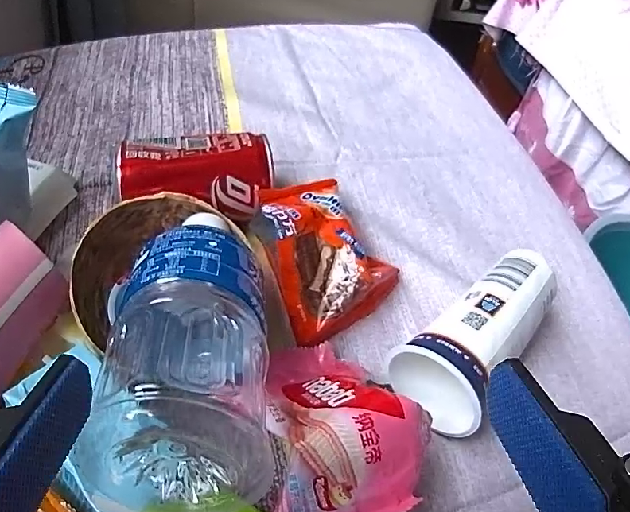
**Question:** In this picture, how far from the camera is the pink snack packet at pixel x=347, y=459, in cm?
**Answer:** around 17.8 centimeters

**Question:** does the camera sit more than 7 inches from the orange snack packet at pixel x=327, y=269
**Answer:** yes

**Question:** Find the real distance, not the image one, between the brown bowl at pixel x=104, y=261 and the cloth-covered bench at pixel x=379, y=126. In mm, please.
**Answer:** around 255 millimeters

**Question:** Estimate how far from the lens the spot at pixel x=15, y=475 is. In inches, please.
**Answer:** around 2.7 inches

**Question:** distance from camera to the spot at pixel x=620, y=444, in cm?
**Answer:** around 24.5 centimeters

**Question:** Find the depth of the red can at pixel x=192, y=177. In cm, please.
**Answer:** around 27.3 centimeters

